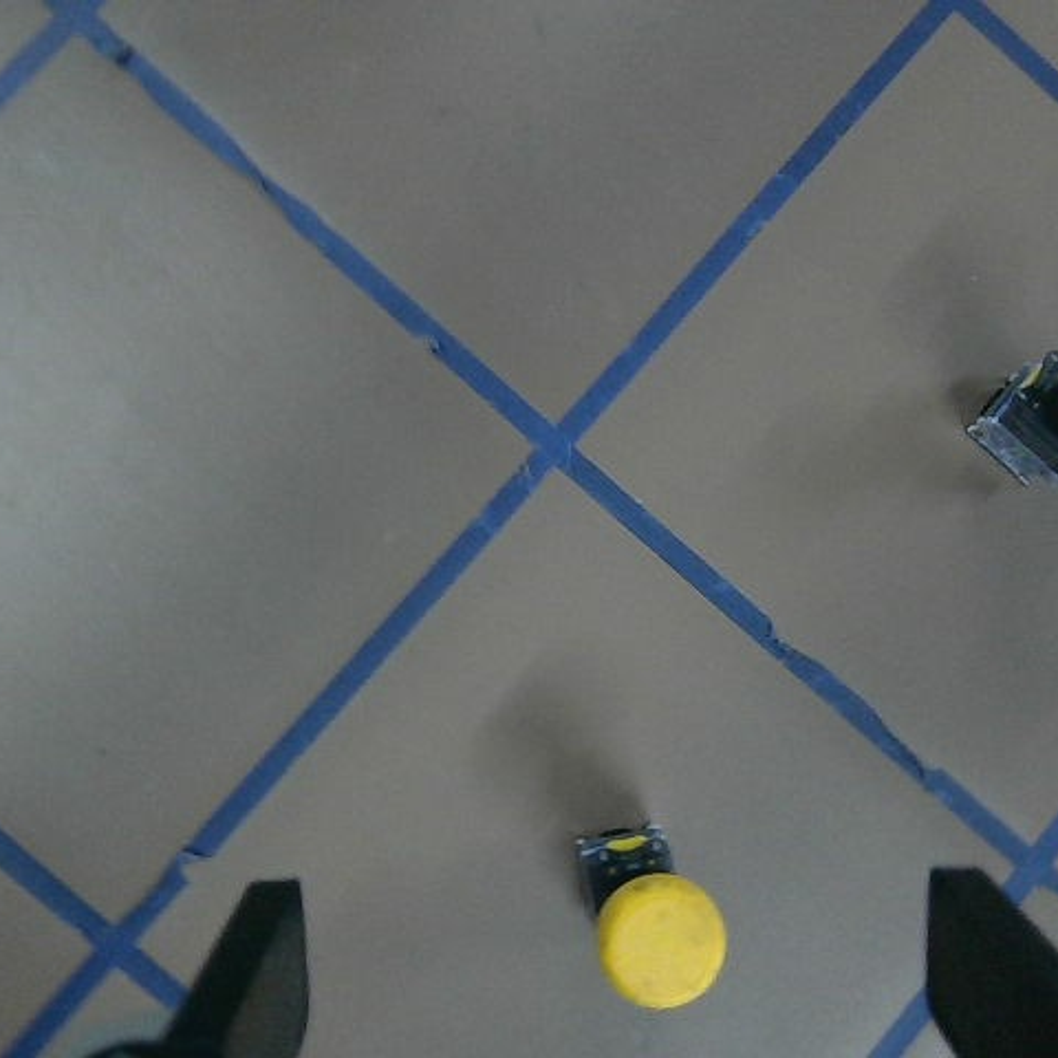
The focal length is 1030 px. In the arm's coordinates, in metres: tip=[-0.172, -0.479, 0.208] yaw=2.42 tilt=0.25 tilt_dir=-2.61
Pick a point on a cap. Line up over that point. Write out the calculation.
Cap: at (657, 926)
Going straight down, the gripper lands at: (523, 760)
Error right in the picture ≈ 0.034 m
Error up in the picture ≈ -0.041 m
Picture right, in the arm's axes = (cos(yaw), sin(yaw)) = (cos(2.42), sin(2.42)) = (-0.751, 0.661)
Picture up, in the arm's axes = (-sin(yaw), cos(yaw)) = (-0.661, -0.751)
Move = error right × picture right + error up × picture up = 0.034 × (-0.751, 0.661) + (-0.041) × (-0.661, -0.751) = (0.002, 0.053) m
Target = tip + move = (-0.172, -0.479) + (0.002, 0.053) = (-0.170, -0.426) m
Distance to move = √(0.002² + 0.053²) = 0.053 m
Lined up already (within 0.02 m)? 0.053 ≥ 0.02, so no
